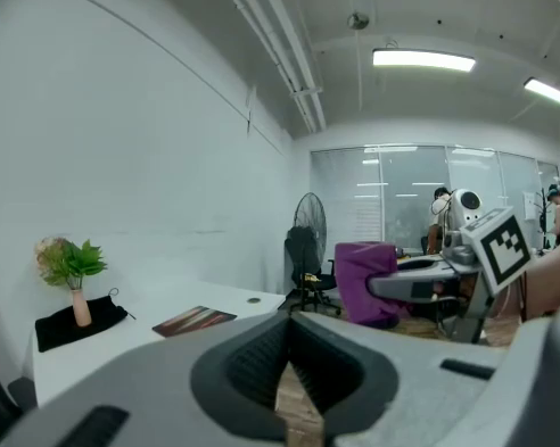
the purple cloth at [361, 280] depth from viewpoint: 7 inches.
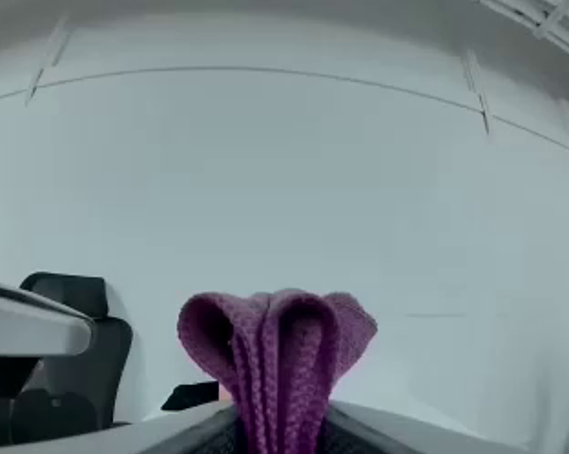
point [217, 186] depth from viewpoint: 42 inches.
